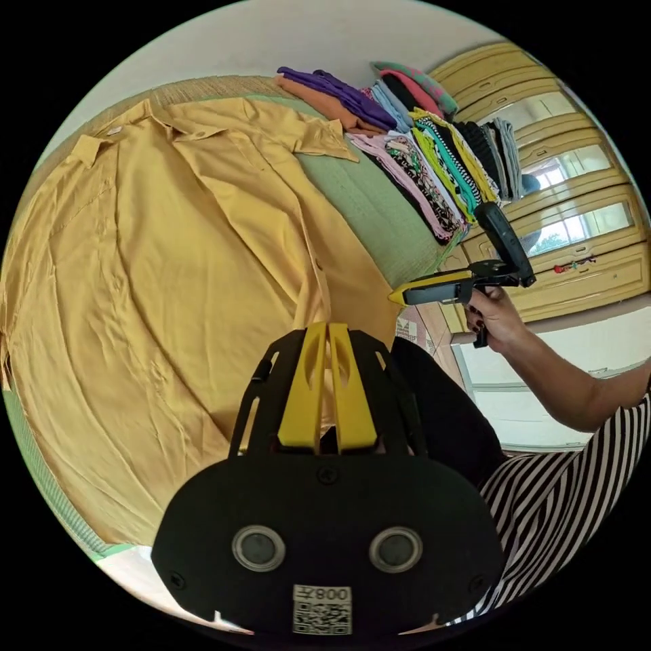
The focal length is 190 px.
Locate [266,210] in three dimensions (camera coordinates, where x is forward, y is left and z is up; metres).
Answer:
(0.231, 0.087, 0.171)

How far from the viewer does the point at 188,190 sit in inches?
7.32

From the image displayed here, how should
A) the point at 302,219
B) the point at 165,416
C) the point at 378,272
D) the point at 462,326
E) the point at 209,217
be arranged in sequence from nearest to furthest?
1. the point at 165,416
2. the point at 209,217
3. the point at 302,219
4. the point at 378,272
5. the point at 462,326

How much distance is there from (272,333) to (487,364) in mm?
2136

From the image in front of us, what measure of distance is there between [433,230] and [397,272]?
320 millimetres

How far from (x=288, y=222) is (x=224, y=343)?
0.181 meters

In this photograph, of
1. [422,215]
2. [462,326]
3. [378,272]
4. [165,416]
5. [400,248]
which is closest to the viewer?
[165,416]

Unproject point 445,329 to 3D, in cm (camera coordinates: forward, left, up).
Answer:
(166.3, -116.3, 1.7)

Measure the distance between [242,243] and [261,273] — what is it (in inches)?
1.99

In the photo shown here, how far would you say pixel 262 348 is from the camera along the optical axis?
21.5 cm

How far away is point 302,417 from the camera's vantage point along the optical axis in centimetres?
6.9

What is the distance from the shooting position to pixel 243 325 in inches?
8.23

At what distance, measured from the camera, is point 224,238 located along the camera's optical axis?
20.9 cm

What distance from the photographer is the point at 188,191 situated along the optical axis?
0.185m

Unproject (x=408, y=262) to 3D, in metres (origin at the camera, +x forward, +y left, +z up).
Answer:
(0.401, -0.187, 0.158)

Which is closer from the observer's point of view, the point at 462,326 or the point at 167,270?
the point at 167,270

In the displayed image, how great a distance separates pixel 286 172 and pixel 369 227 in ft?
0.656

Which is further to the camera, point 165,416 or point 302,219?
point 302,219

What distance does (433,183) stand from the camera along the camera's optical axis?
42.2 centimetres

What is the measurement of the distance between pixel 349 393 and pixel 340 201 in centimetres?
38.5

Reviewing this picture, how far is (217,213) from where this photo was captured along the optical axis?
0.678 ft

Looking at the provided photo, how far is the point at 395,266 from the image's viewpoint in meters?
0.368

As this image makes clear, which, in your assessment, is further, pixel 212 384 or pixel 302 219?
pixel 302 219
